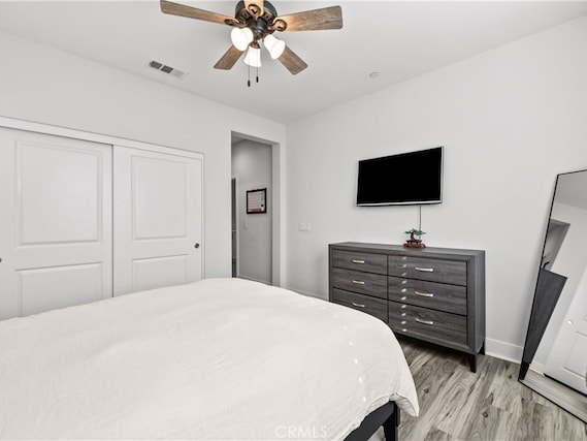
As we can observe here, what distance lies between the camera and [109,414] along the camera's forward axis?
0.73 metres

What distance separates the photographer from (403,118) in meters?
2.98

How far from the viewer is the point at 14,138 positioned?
2.41 meters

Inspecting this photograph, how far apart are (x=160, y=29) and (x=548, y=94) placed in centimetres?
315

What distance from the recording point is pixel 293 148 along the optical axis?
13.9ft

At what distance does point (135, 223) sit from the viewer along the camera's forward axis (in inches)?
118

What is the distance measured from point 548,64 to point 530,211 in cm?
118

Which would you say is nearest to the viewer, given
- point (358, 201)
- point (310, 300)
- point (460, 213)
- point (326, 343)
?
point (326, 343)

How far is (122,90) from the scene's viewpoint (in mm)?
2912

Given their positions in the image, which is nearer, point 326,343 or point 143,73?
point 326,343

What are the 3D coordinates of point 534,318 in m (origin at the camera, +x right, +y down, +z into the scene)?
(1.86, 0.76, 2.04)

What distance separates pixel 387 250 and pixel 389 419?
4.84 ft

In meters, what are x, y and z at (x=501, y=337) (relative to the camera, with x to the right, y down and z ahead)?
(1.84, 1.03, 2.35)

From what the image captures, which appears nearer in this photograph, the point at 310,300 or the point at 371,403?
the point at 371,403

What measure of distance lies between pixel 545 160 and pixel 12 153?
171 inches

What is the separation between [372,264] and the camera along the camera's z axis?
8.89ft

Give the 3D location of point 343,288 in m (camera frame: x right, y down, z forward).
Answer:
(0.54, 0.74, 2.97)

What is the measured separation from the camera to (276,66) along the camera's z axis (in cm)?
274

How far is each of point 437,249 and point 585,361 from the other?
46.9 inches

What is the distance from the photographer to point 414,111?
2.89 metres

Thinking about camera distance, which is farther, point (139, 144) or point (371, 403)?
point (139, 144)

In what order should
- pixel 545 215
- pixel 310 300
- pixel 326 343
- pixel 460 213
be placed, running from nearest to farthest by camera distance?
1. pixel 326 343
2. pixel 310 300
3. pixel 545 215
4. pixel 460 213

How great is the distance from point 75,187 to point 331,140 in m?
2.85
